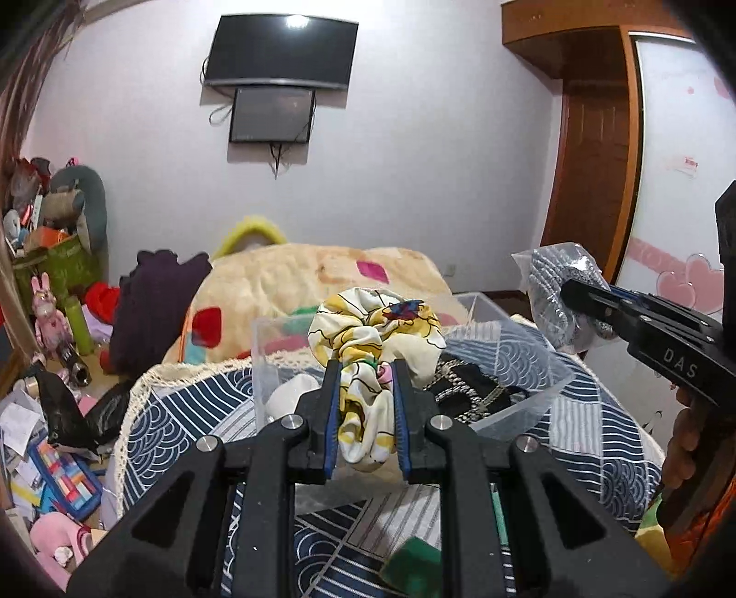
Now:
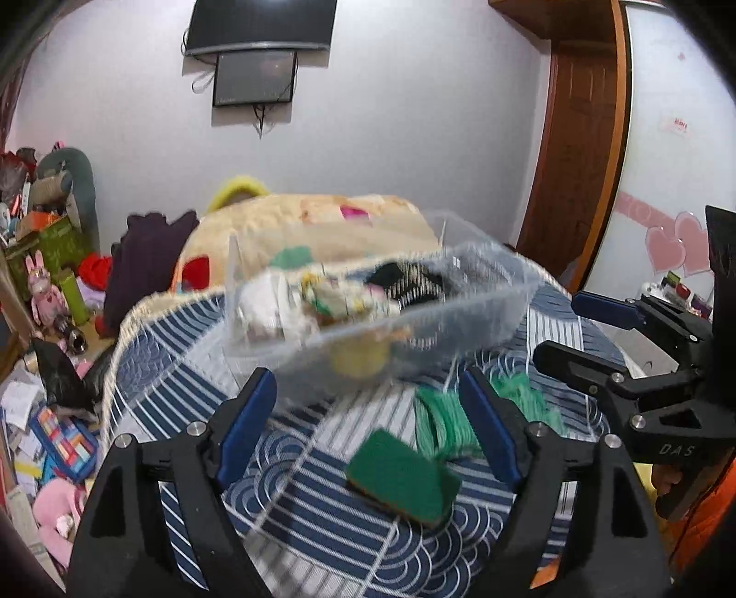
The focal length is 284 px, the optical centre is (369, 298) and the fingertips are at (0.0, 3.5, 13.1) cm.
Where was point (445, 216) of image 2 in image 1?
[475, 296]
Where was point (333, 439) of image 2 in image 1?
[365, 539]
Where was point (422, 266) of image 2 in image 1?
[454, 357]
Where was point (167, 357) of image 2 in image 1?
[183, 438]
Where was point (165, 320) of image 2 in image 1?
[179, 394]
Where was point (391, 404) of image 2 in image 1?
[420, 505]
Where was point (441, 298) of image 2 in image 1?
[476, 401]
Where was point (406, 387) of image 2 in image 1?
[435, 489]
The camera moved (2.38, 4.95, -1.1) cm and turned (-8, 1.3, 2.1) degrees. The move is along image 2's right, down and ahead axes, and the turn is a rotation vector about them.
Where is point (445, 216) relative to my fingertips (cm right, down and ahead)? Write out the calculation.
Same point in image 1: (475, 296)
Lens distortion: too large to triangulate
Depth by eye ≈ 33.6 cm
Right of the camera ≈ 9.6 cm
Down from the camera ≈ -10.3 cm
From the fingertips = (right, down, depth) - fingertips = (9.6, -10.3, 33.6) - (0.0, 3.5, 13.1) = (9.6, -13.8, 20.5) cm
Between the fingers? no
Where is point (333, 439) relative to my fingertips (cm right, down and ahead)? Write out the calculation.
Same point in image 1: (365, 539)
Lens distortion: too large to triangulate
Depth by eye ≈ 17.7 cm
Right of the camera ≈ -2.5 cm
Down from the camera ≈ 9.8 cm
From the fingertips = (right, down, depth) - fingertips = (-2.5, 9.8, 17.7) - (0.0, 3.5, 13.1) = (-2.5, 6.3, 4.6) cm
Between the fingers? no
